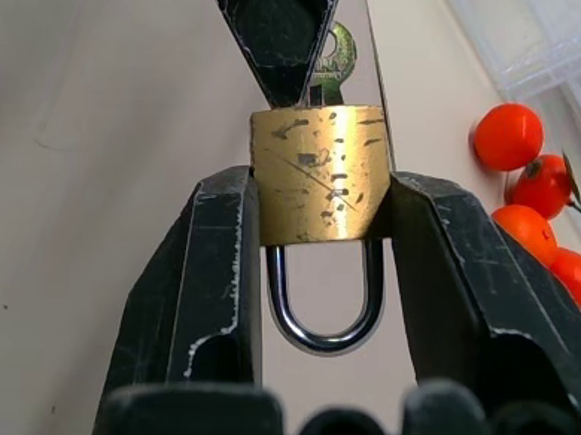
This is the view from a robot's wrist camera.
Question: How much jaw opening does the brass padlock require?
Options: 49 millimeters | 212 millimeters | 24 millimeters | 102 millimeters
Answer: 24 millimeters

